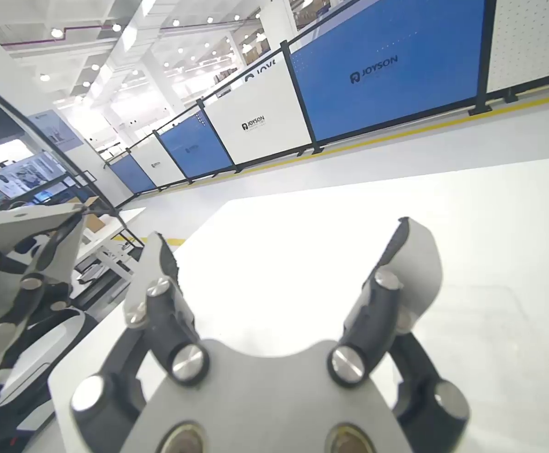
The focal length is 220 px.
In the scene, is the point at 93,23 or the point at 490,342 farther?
the point at 93,23

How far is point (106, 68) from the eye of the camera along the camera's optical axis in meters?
4.761

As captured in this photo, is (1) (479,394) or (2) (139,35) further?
(2) (139,35)

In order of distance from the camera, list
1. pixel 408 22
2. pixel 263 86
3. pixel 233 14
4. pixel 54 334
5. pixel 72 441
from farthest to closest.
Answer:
pixel 233 14, pixel 263 86, pixel 408 22, pixel 54 334, pixel 72 441

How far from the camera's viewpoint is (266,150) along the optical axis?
277.1 centimetres

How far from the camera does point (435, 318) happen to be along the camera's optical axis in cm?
21.5

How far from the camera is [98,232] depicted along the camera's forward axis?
1378 mm

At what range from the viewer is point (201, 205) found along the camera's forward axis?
8.644 ft

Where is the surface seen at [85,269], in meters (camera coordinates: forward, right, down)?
(2.398, -2.188, 0.502)

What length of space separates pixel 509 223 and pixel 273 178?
221.7 centimetres

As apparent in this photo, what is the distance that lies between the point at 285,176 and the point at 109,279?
1983 millimetres

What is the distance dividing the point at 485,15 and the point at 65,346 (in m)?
3.280

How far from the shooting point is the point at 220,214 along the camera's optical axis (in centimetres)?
66.2

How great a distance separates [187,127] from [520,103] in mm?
3479

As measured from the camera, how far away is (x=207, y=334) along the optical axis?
1.059ft

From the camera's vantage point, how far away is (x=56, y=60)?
413.9 centimetres

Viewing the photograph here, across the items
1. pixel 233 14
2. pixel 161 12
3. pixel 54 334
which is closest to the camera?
pixel 54 334

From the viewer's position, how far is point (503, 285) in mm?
212

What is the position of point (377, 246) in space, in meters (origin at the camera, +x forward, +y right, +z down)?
(0.315, 0.160, 0.031)

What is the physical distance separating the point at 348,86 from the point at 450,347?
2335 mm

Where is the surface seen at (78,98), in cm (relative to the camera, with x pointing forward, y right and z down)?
(523.8, -502.7, -330.9)

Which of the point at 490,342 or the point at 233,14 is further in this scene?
the point at 233,14

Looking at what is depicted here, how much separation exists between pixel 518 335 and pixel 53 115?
18.614ft
